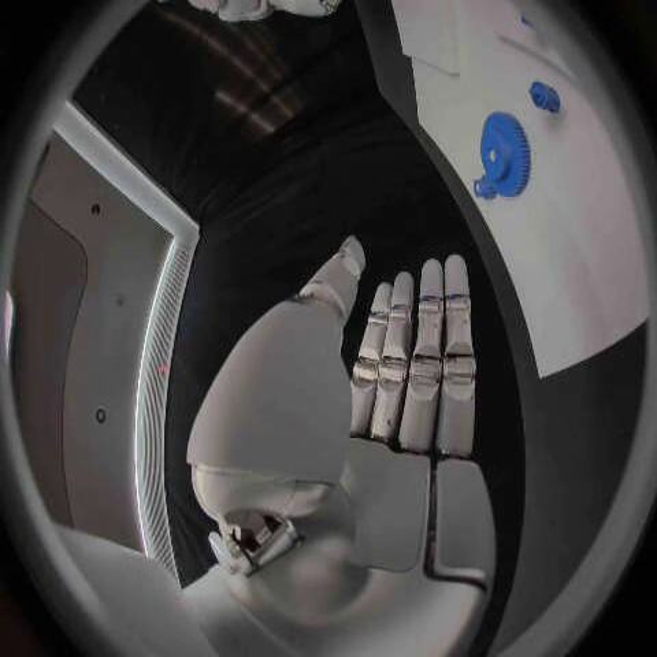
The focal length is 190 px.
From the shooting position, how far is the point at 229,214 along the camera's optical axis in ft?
4.027

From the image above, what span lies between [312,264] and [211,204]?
51.01 inches

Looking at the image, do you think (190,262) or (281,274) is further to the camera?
(190,262)

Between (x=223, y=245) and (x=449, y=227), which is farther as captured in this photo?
(x=223, y=245)

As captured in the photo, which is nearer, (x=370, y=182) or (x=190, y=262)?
(x=370, y=182)

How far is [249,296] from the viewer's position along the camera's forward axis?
89.8cm

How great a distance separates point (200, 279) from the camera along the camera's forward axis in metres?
1.183

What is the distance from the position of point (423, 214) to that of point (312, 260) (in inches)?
19.16

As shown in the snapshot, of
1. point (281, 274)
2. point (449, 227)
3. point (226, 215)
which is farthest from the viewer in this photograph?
point (226, 215)

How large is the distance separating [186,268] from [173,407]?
918 mm

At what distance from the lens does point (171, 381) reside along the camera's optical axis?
3.680 ft

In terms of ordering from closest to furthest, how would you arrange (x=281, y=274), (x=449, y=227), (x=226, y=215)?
1. (x=449, y=227)
2. (x=281, y=274)
3. (x=226, y=215)

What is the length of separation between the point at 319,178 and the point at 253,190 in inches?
22.92

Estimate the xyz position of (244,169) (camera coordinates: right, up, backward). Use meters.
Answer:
(-0.665, 0.982, -1.137)

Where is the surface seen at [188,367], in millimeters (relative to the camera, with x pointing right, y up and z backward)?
(-972, -212, -1036)

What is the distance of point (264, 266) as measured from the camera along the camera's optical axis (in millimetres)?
901

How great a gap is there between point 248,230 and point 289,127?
662mm

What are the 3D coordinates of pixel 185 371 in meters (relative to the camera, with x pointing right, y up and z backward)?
(-1.012, -0.239, -1.046)

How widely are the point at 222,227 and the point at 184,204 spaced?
52.4cm

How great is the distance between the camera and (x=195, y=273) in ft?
4.117

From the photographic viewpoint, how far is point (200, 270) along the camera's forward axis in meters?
1.217

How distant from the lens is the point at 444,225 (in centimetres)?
58.0

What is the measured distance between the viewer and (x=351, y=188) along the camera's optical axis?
79.2 centimetres
